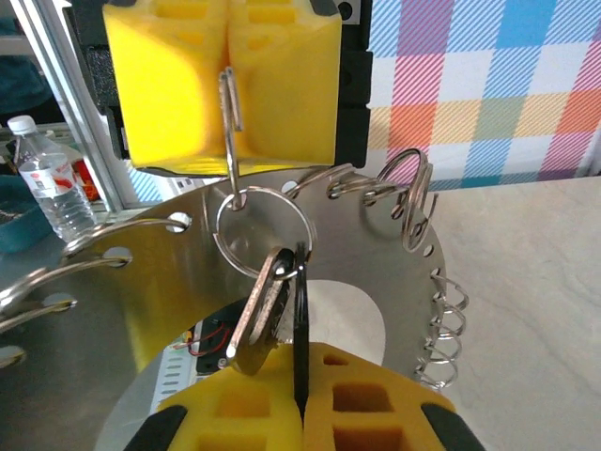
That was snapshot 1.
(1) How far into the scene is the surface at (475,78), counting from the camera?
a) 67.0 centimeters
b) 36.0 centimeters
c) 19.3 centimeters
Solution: a
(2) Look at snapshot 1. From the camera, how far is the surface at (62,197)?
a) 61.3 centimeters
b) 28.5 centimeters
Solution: a
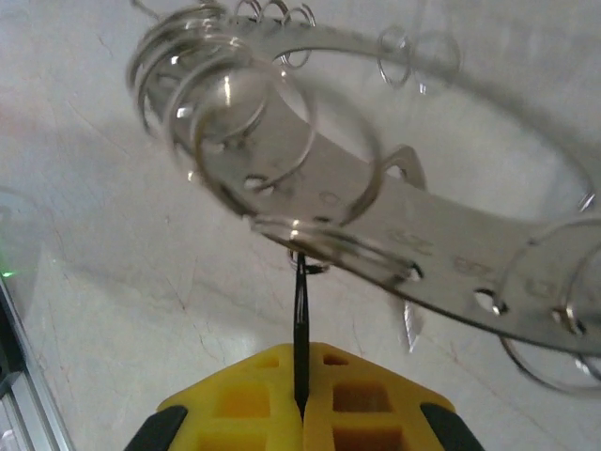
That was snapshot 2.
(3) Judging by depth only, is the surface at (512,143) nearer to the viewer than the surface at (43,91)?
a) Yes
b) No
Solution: a
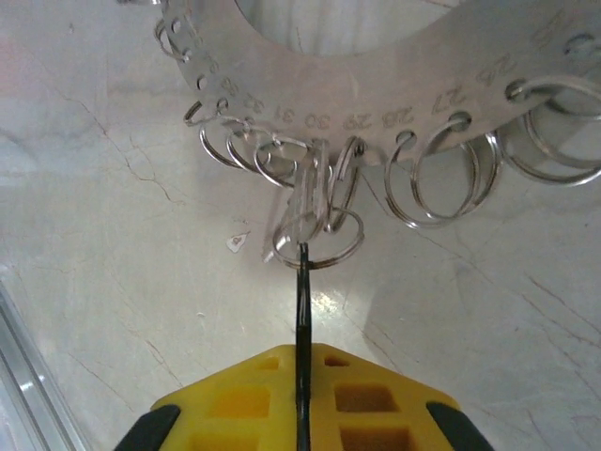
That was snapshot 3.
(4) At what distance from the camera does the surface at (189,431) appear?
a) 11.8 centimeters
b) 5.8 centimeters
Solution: b
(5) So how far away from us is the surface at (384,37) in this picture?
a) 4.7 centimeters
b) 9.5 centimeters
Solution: b
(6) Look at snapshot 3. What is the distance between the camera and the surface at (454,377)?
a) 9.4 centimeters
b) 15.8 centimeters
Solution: a
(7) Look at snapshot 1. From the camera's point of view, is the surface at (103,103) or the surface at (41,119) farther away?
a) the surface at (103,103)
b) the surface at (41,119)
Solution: b
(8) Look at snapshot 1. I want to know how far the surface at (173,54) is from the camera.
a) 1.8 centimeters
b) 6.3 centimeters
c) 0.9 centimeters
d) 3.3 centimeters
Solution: b
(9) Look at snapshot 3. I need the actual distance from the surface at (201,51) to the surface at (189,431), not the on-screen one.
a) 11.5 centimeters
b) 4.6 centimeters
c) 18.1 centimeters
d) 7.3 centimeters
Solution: a
